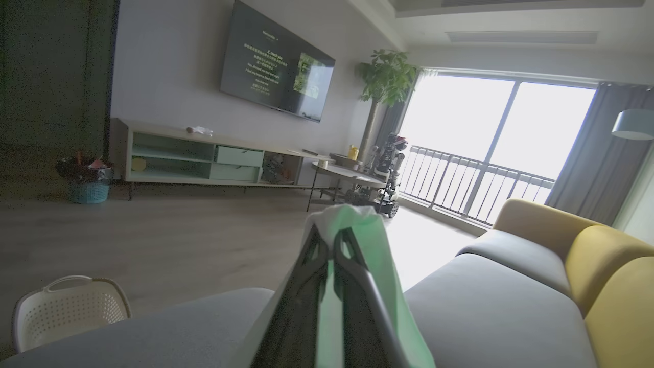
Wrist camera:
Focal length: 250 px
**Determine the distance from the spot at pixel (301,67) to the spot at pixel (435,33). I need it in centimeters. No need to be exact. Just the number.**
200

**Which object has the greater depth, the spot at pixel (91,183) or the spot at pixel (435,33)?**
spot at pixel (435,33)

**Which one is deeper in the image, the spot at pixel (470,203) or the spot at pixel (498,39)?**
spot at pixel (470,203)

